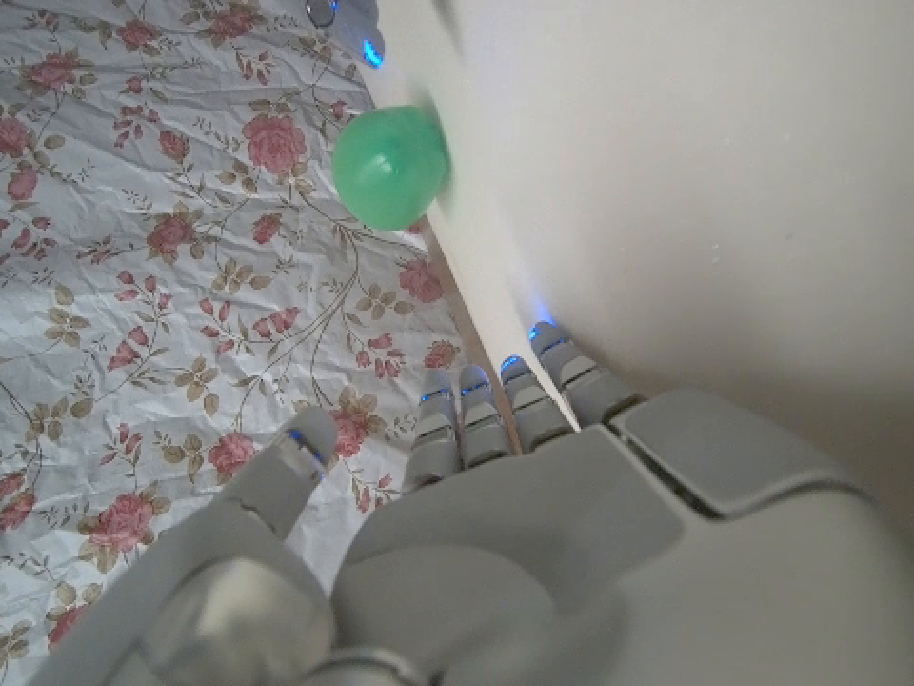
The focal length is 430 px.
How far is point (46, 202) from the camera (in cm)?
54.5
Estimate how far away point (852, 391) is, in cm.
7.6
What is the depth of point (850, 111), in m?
0.062
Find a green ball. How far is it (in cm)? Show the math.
Pixel: (389, 161)
Opposite edges: (334, 168), (446, 168)
Apparent size = 446 − 334 = 112 px
Physical size ≈ 6.9 cm
Distance = focal length × physical size / apparent size = 430 × 6.9 / 112 = 26.5 cm
